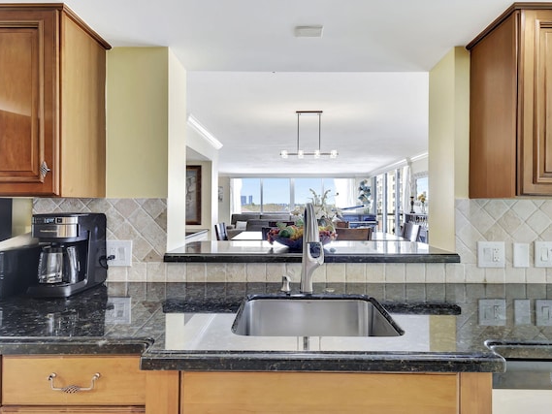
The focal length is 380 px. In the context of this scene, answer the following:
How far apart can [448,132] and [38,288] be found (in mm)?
1915

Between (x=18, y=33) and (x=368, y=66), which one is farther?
(x=368, y=66)

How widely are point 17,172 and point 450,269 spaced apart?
184 cm

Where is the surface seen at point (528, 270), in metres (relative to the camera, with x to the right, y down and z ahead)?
(1.16, 0.29, 1.73)

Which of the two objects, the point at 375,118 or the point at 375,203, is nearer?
the point at 375,118

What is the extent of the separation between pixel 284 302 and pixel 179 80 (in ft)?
4.12

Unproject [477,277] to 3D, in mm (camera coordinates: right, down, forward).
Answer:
(935, 328, 1753)

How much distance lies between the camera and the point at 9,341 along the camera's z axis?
1.06m

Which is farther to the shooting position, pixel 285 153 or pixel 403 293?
pixel 285 153

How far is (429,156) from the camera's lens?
6.91 ft

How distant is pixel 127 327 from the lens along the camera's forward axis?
1.16 metres

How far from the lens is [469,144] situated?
1773 millimetres

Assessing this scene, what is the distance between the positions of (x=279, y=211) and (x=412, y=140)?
7408 mm

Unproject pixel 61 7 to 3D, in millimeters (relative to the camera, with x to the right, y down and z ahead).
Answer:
(-807, -753, 1464)

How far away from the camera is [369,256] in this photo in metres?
1.75

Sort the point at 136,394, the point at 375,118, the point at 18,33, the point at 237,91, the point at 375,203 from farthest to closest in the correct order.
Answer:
the point at 375,203 > the point at 375,118 > the point at 237,91 > the point at 18,33 > the point at 136,394

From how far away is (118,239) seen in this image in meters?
1.80

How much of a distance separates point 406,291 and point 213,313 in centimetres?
85

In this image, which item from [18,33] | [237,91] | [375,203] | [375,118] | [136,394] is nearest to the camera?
[136,394]

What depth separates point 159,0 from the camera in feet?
4.68

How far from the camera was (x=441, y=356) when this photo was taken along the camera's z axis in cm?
94

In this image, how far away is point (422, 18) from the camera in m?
1.52

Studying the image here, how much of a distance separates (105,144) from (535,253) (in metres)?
2.05
